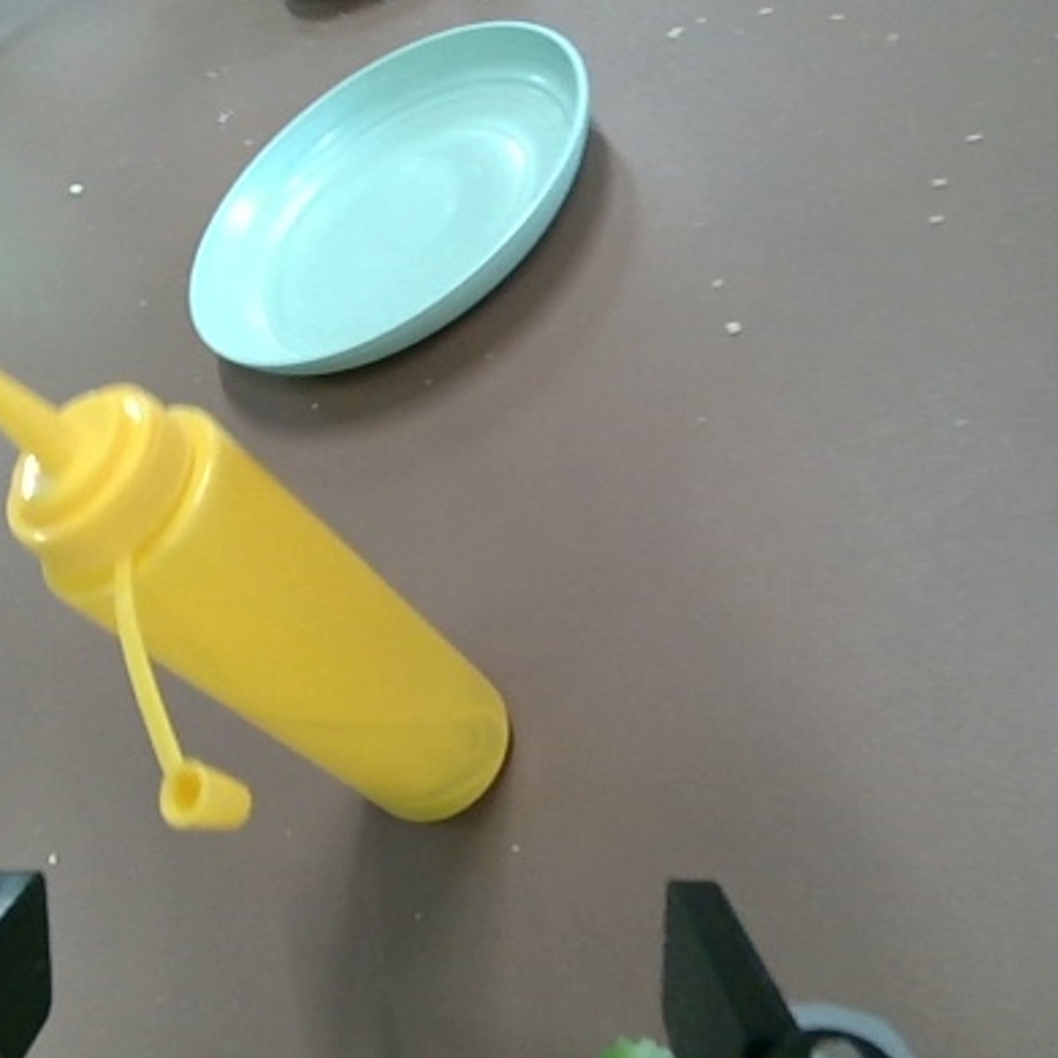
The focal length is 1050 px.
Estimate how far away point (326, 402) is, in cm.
43.1
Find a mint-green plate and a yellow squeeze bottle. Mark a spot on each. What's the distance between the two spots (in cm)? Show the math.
Mint-green plate: pixel (419, 177), depth: about 47.8 cm
Yellow squeeze bottle: pixel (161, 530), depth: about 20.3 cm
Offset across the image: about 16.4 cm
Depth offset = 47.8 - 20.3 = 27.5 cm
Total distance = sqrt(offset across the image^2 + depth offset^2) = sqrt(16.4^2 + 27.5^2) = 32.0 cm
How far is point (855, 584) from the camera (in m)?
0.274
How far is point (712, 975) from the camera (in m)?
0.121
